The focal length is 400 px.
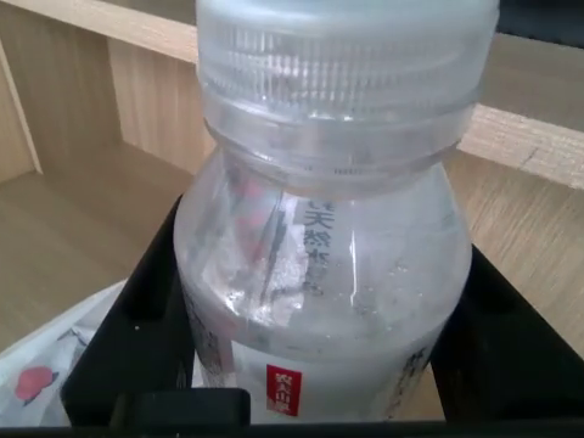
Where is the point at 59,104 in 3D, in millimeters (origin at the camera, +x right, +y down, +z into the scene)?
(-316, -156, 515)

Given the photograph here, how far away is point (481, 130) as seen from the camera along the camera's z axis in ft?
0.664

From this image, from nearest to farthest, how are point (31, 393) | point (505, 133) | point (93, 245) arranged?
point (505, 133), point (31, 393), point (93, 245)

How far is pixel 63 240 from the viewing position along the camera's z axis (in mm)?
445

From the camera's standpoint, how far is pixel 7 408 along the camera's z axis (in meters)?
0.251

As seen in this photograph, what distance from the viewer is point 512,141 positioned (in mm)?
198

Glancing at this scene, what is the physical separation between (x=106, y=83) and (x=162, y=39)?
329mm

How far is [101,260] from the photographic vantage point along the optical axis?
16.75 inches

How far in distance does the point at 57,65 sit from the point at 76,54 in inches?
1.13

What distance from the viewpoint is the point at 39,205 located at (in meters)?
0.487

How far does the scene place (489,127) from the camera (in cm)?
20.0

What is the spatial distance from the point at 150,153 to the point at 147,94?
0.094 meters

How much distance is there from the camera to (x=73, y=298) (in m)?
0.385

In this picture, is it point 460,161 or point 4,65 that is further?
point 4,65

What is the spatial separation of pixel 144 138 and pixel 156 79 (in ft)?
0.345

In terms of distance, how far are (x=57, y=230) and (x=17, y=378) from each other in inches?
9.72

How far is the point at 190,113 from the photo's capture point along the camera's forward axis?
0.518m

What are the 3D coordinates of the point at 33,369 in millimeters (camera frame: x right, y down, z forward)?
(-177, 103, 257)

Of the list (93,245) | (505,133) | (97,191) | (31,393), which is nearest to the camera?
(505,133)

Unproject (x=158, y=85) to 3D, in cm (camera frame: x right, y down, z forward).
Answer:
(-18.0, -18.0, 52.2)

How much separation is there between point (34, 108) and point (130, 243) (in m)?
0.231

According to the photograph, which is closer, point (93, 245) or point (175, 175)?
point (93, 245)
